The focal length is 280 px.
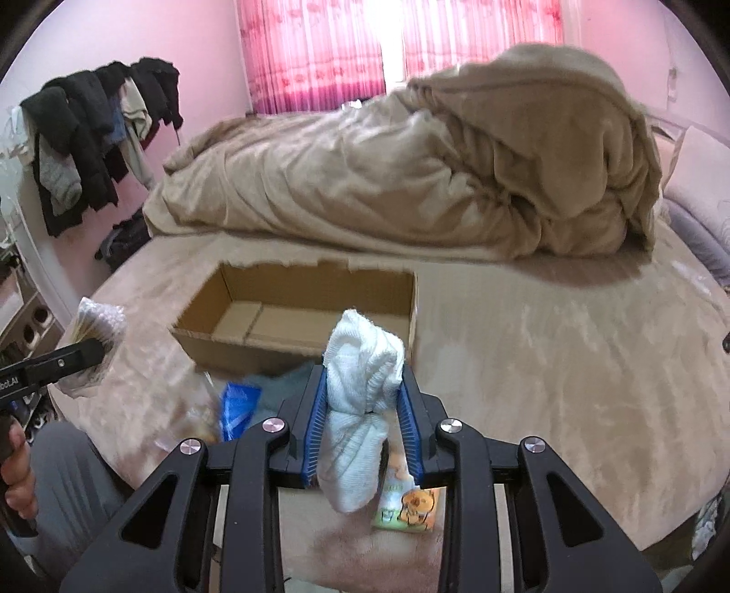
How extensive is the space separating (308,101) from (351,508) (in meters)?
2.95

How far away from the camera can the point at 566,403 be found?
0.733 ft

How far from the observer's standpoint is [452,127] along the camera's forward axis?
1.270ft

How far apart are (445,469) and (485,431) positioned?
0.20 metres

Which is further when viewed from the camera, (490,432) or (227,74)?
(227,74)

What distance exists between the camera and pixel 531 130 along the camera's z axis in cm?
26.5

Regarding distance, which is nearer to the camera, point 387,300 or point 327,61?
point 387,300

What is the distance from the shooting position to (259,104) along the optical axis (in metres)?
2.25

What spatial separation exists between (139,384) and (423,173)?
0.51 metres

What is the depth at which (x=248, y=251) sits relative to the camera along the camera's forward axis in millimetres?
503

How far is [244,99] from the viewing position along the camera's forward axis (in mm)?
2179

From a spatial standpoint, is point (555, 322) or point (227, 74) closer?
point (555, 322)

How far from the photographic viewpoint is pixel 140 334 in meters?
0.35

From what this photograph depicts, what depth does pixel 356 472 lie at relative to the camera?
0.362ft

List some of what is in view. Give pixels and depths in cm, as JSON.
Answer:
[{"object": "open cardboard box", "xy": [297, 315], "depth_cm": 35.1}]

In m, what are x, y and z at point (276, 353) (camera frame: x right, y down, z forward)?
(-0.071, 0.046, 0.227)

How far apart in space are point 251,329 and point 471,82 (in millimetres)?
449

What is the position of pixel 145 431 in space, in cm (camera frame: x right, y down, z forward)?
(-25.6, 15.7, 23.3)
